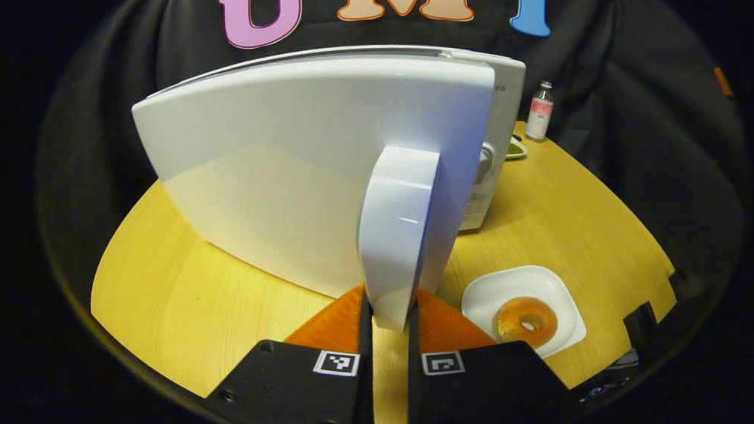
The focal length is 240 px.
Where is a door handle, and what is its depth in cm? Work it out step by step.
Location: (400, 228)
Edge pixels: (357, 230), (422, 242)
Span in pixels = √((422 − 357)² + (242 − 230)²) = 66 px
Real span ≈ 1.9 cm
Distance = focal length × real span ÷ span in pixels = 240 × 1.9 ÷ 66 = 6.9 cm
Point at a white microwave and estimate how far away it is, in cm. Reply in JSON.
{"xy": [505, 108], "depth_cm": 18.8}
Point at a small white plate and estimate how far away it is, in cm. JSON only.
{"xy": [556, 288], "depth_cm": 20.9}
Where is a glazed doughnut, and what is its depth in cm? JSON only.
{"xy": [526, 320], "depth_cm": 17.3}
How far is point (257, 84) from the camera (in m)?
0.077
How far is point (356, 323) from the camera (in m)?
0.091
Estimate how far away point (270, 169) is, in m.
0.107
